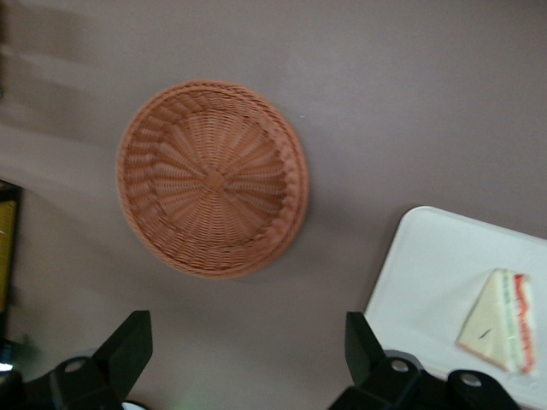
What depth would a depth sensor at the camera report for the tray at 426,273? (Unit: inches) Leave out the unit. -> 20.5
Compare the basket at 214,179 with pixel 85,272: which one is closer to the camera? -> basket at 214,179
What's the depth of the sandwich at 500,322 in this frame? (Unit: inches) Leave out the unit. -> 20.2
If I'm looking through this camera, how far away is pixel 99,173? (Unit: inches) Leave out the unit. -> 22.4
